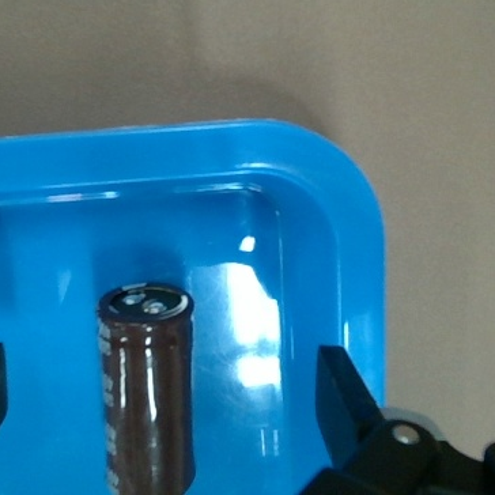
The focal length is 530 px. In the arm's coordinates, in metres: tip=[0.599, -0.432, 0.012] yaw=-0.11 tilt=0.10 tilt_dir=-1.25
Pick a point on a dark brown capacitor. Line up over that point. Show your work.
Dark brown capacitor: pixel (146, 328)
Where the gripper would land: (161, 373)
Error right in the image ≈ -0.003 m
Error up in the image ≈ 0.021 m
Image right, in the arm's axes = (cos(yaw), sin(yaw)) = (cos(-0.11), sin(-0.11)) = (0.994, -0.110)
Image up, in the arm's axes = (-sin(yaw), cos(yaw)) = (0.110, 0.994)
Move = error right · image right + error up · image up = -0.003 · (0.994, -0.110) + 0.021 · (0.110, 0.994) = (-0.001, 0.021) m
New position = tip + move = (0.599, -0.432) + (-0.001, 0.021) = (0.598, -0.411) m
Distance to move = √((-0.001)² + 0.021²) = 0.021 m
Already lined up (within 0.02 m)? 0.021 ≥ 0.02, so no
